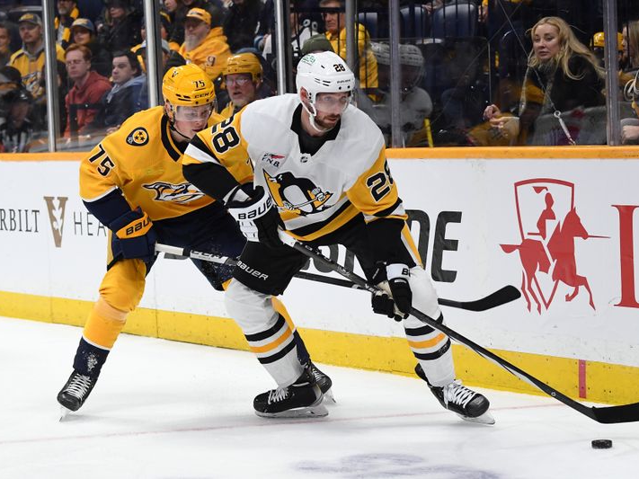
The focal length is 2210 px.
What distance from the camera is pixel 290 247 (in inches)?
275

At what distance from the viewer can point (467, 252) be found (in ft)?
26.3

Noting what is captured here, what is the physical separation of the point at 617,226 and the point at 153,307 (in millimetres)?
4015

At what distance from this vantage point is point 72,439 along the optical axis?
22.4 ft

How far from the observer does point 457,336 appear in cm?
654

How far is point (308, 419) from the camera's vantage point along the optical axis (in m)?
7.22

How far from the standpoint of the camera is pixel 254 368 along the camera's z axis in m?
9.07

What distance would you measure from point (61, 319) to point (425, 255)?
3.68 m

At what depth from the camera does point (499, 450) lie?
6.25 metres

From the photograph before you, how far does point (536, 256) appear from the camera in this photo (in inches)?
299

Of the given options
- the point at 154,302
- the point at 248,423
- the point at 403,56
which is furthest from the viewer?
the point at 154,302

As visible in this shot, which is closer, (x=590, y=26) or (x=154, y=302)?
(x=590, y=26)

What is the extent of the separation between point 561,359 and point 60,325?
4.49 meters

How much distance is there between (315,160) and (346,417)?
1039 millimetres

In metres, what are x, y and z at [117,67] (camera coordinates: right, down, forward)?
(-1.02, -0.86, 11.13)

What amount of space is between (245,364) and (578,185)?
2.38 metres

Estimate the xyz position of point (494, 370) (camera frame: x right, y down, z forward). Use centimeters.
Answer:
(63, 47, 789)

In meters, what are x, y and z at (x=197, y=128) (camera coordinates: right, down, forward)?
(-0.41, -0.37, 7.42)

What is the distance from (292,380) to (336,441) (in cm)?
66

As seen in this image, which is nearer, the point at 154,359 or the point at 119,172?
the point at 119,172

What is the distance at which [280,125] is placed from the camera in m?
6.63

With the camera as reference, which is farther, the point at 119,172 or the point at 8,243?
the point at 8,243

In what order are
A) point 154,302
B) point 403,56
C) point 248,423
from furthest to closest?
point 154,302 > point 403,56 > point 248,423
